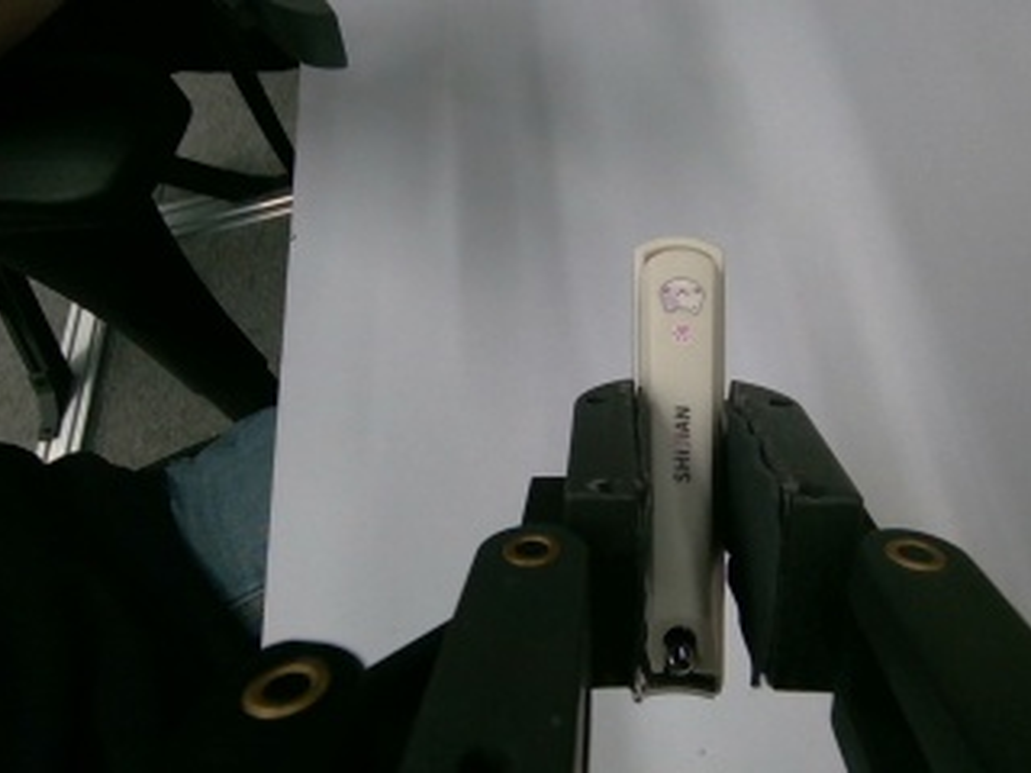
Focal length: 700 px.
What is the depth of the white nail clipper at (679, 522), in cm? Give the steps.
Physical span ≈ 5.6 cm
Endpoints: (679, 239), (679, 690)
Apparent span = 690 − 239 = 451 px
Distance from the camera = focal length × physical span / apparent span = 700 × 5.6 / 451 = 8.7 cm
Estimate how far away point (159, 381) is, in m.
1.016
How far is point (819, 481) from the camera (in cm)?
7.4
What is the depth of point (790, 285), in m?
0.239
